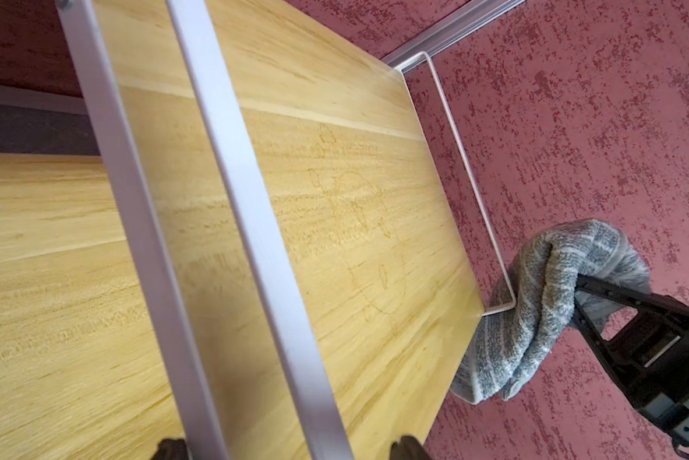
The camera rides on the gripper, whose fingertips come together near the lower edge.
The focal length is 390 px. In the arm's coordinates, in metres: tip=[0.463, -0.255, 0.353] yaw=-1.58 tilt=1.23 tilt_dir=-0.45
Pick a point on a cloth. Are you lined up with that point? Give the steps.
Cloth: at (533, 311)
Spot straight below the gripper: (274, 457)
Gap right in the image ≈ 0.240 m
Gap up in the image ≈ 0.097 m
Image right, in the arm's axes = (cos(yaw), sin(yaw)) = (cos(-1.58), sin(-1.58)) = (-0.009, -1.000)
Image up, in the arm's axes = (-sin(yaw), cos(yaw)) = (1.000, -0.009)
Move = gap right × image right + gap up × image up = 0.240 × (-0.009, -1.000) + 0.097 × (1.000, -0.009) = (0.095, -0.241) m
New position = tip + move = (0.463, -0.255) + (0.095, -0.241) = (0.558, -0.496) m
Distance to move = √(0.095² + (-0.241)²) = 0.259 m
Lined up (within 0.02 m)? 0.259 ≥ 0.02, so no
